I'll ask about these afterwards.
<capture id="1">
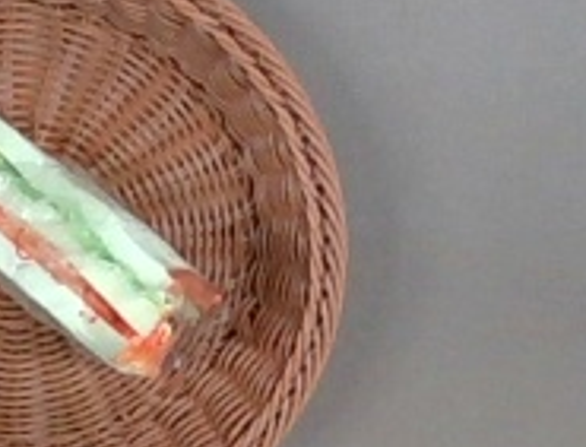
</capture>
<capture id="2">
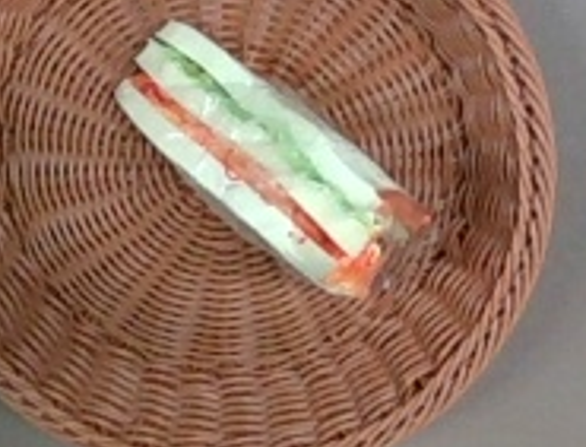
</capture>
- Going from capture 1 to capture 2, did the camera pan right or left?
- left
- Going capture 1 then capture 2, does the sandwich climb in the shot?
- yes
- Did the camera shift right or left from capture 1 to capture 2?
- left
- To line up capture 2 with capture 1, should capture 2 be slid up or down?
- down
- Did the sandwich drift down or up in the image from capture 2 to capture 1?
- down
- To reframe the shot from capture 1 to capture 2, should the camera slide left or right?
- left
